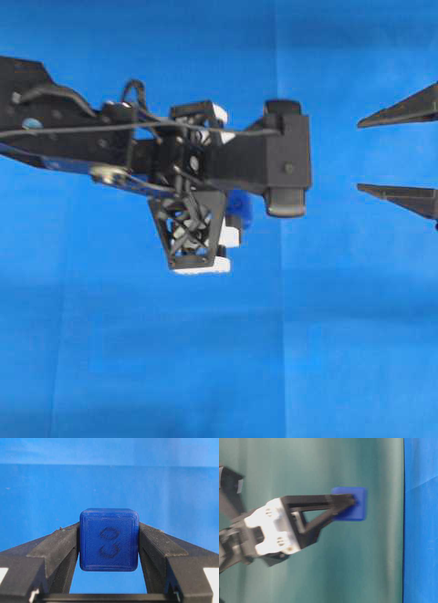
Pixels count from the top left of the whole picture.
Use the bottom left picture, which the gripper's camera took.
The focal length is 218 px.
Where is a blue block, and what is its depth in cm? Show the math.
Location: (109, 539)
Edge pixels: (79, 539), (138, 539)
Apparent span = 138 - 79 = 59 px
Real span ~ 3.8 cm
Depth = focal length * real span / apparent span = 218 * 3.8 / 59 = 14.0 cm
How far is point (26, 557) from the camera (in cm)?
9.3
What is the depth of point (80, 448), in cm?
33.5
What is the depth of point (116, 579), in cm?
36.2
